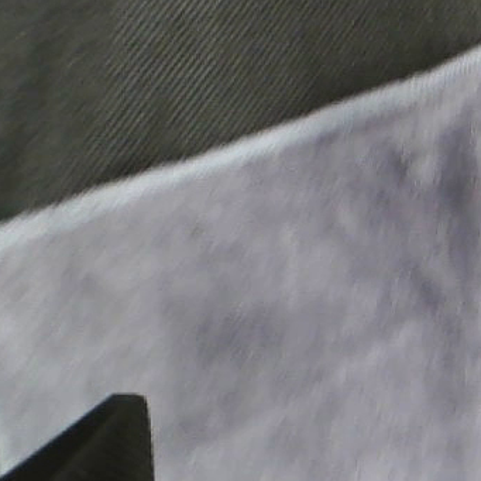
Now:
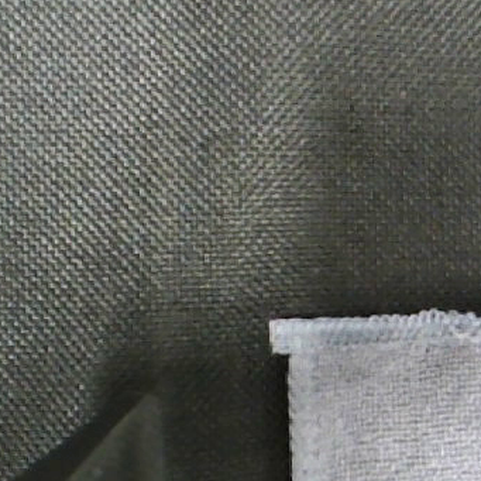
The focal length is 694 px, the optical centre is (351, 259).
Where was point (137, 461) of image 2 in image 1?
on the gripper
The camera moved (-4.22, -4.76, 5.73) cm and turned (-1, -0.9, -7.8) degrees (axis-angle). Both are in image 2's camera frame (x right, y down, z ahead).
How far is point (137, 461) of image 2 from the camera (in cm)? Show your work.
Same point in image 1: it moves with the camera, so can't triangulate
Estimated depth ≈ 10.5 cm
